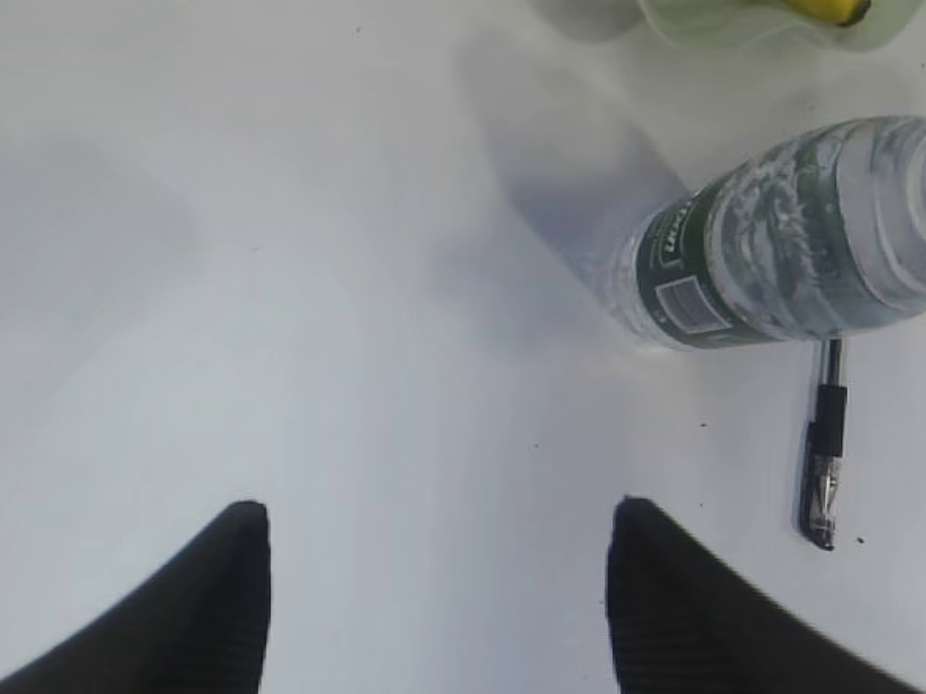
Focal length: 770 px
| the bottle lateral displacement from the jaws | Right: 97 mm |
| lateral correction for the pen | Right |
| the pen depth | 327 mm |
| remaining end effector advance to the bottle | 102 mm |
| gripper-frame up/down to the bottle | Up: 26 mm |
